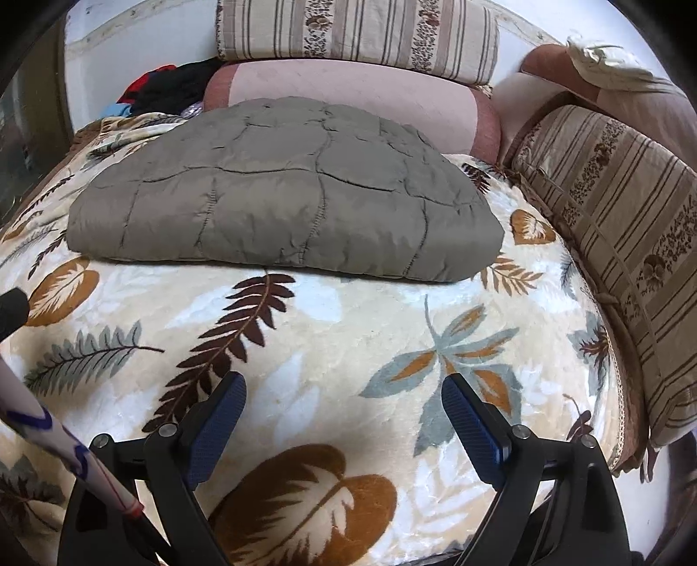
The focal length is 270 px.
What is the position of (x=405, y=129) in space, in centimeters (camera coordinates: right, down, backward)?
(10.5, -29.3, -38.2)

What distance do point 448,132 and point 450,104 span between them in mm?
79

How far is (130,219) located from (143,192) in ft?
0.098

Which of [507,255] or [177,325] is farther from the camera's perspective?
[507,255]

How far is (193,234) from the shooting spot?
20.7 cm

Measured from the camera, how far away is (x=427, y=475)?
15.9 centimetres

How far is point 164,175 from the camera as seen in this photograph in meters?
0.199

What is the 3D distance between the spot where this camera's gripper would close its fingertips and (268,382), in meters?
0.085

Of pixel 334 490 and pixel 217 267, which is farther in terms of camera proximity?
pixel 217 267

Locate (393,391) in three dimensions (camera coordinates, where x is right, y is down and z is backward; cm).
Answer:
(3.8, 7.1, -19.8)

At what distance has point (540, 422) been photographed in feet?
0.592

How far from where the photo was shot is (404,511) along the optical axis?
0.143 metres

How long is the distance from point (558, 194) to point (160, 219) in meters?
0.695

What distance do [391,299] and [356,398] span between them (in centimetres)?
10.7

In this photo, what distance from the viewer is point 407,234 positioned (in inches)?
8.97

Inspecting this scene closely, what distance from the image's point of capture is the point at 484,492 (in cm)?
14.9

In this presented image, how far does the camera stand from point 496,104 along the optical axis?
1.794ft

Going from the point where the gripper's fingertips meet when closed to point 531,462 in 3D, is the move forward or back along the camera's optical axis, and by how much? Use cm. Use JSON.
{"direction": "back", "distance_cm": 7.7}

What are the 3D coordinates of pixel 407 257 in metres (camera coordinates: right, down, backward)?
(0.057, -0.039, -0.235)

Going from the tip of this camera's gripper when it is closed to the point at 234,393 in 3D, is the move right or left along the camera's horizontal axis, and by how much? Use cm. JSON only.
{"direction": "left", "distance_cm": 4.6}

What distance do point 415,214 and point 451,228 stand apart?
0.037 m

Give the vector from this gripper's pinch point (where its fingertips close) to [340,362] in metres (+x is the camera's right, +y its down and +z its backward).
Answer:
(-0.005, 0.012, -0.079)

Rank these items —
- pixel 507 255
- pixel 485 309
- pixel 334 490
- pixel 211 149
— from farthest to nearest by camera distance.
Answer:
pixel 507 255
pixel 485 309
pixel 211 149
pixel 334 490

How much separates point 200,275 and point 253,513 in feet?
0.714

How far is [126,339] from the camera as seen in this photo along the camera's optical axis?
0.593 ft

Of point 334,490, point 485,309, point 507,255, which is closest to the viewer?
point 334,490
